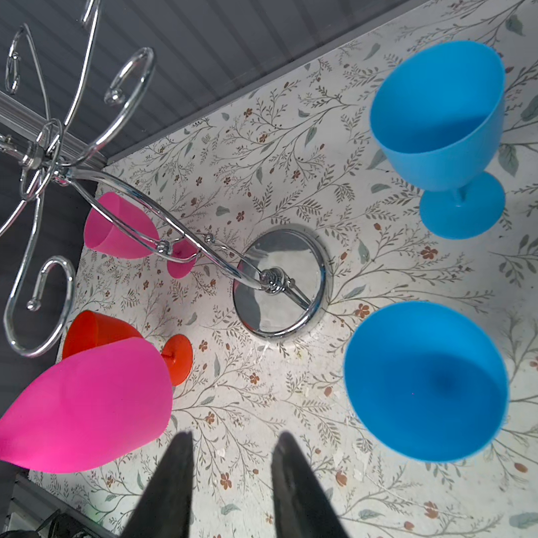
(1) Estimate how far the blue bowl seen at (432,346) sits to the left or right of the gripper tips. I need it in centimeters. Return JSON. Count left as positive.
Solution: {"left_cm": -15.4}
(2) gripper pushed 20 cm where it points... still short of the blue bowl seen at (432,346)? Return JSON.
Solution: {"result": false}
